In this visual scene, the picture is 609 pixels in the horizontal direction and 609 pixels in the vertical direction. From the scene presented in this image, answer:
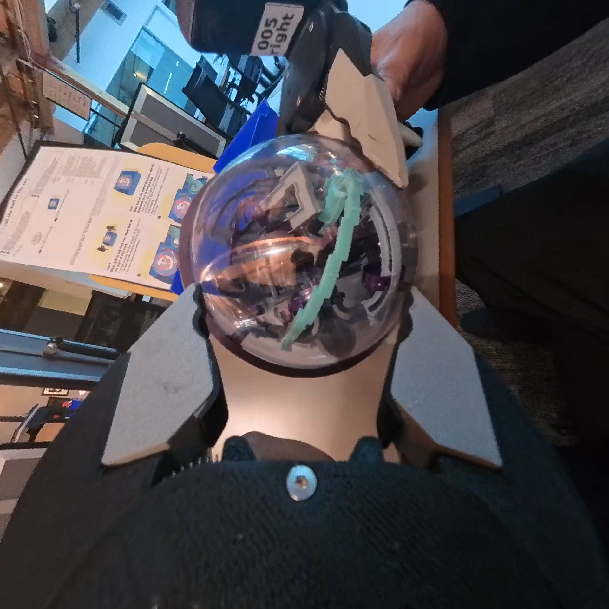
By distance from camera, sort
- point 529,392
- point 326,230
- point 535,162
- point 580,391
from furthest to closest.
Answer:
point 535,162 → point 529,392 → point 580,391 → point 326,230

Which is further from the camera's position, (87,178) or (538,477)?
(87,178)

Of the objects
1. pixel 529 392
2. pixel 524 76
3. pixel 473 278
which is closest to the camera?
pixel 473 278

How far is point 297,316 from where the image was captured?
0.121 meters

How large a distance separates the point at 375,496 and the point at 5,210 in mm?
826

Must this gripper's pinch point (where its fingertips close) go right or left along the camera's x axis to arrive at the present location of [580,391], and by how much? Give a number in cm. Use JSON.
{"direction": "right", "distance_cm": 30.6}

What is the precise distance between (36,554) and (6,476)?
0.899 m

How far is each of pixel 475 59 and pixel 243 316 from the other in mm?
266

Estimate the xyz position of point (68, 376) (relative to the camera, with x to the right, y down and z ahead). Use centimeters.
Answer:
(-56.4, 17.2, 60.9)

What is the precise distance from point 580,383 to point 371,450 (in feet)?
1.224

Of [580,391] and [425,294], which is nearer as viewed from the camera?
[425,294]

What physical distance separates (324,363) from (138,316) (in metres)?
2.386

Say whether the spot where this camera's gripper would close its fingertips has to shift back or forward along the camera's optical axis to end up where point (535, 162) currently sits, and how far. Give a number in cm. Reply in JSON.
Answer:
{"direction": "forward", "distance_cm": 71.0}

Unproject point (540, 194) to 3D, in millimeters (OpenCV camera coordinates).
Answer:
(273, -128, 296)

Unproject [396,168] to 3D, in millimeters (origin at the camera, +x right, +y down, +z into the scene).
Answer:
(46, -68, 128)

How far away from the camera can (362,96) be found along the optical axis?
0.137 m

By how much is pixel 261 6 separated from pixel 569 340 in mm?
427

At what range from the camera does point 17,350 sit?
62.1 cm

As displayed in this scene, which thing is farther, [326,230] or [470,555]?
[326,230]

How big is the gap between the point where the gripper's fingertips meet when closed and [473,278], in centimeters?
31.7

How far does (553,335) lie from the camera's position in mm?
313

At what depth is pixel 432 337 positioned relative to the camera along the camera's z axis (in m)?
0.091

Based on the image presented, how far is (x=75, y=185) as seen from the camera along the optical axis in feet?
1.761

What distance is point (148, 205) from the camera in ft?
1.747

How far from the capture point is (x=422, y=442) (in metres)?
0.062

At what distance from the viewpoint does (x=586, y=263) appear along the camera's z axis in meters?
0.261

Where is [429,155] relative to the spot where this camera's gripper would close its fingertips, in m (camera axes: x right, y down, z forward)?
(0.119, -0.125, 0.089)
